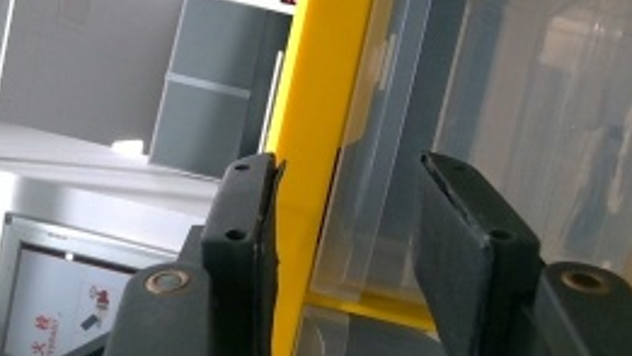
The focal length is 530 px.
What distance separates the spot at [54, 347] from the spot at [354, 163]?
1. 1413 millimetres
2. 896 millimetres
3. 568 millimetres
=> 1
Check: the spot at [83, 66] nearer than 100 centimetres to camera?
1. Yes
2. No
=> 2
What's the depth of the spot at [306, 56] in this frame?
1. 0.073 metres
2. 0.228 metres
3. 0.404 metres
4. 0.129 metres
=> 4
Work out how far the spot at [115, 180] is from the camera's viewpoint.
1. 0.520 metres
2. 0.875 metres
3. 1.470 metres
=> 3
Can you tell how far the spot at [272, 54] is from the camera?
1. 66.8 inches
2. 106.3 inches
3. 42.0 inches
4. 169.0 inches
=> 1
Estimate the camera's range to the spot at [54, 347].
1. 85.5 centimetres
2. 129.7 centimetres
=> 2
